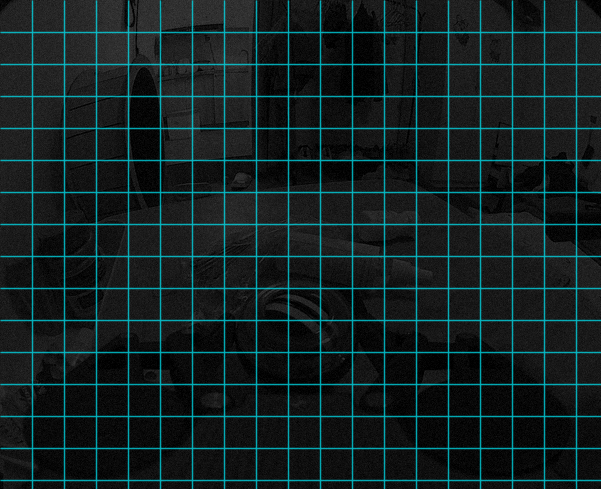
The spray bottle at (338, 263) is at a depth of twenty-three centimetres.
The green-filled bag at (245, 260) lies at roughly twenty-four centimetres from the camera.
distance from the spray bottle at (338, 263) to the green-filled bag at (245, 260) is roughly eight centimetres
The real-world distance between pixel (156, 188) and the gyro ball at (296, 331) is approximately one hundred fifty-eight centimetres.
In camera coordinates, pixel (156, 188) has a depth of one hundred forty-three centimetres.
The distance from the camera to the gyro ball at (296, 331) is thirteen centimetres.
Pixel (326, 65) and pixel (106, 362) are two hundred sixteen centimetres apart.
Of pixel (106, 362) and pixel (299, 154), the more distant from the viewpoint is pixel (299, 154).
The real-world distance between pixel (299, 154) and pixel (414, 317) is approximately one hundred seventy-eight centimetres.
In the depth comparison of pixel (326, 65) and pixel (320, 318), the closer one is pixel (320, 318).
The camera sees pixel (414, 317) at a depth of twenty-one centimetres.
